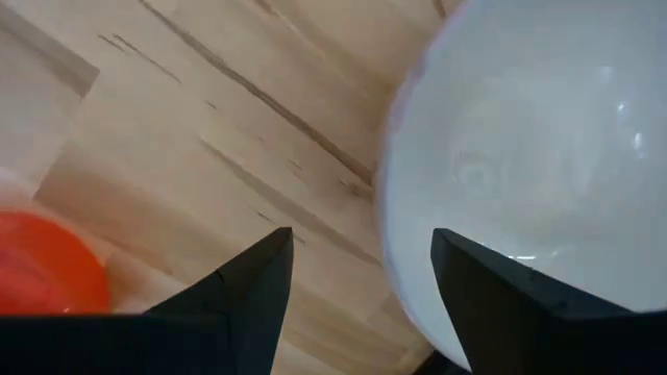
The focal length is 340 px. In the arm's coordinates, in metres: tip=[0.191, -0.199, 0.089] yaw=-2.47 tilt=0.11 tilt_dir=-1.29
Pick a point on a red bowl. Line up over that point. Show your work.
Red bowl: pixel (42, 265)
Going straight down, the gripper lands at: (341, 173)
Error right in the picture ≈ -0.172 m
Error up in the picture ≈ -0.047 m
Picture right, in the arm's axes = (cos(yaw), sin(yaw)) = (cos(-2.47), sin(-2.47)) = (-0.783, -0.622)
Picture up, in the arm's axes = (-sin(yaw), cos(yaw)) = (0.622, -0.783)
Move = error right · picture right + error up · picture up = -0.172 · (-0.783, -0.622) + (-0.047) · (0.622, -0.783) = (0.105, 0.144) m
New position = tip + move = (0.191, -0.199) + (0.105, 0.144) = (0.296, -0.055) m
Length of the move = √(0.105² + 0.144²) = 0.178 m
Lined up already (within 0.02 m)? 0.178 ≥ 0.02, so no
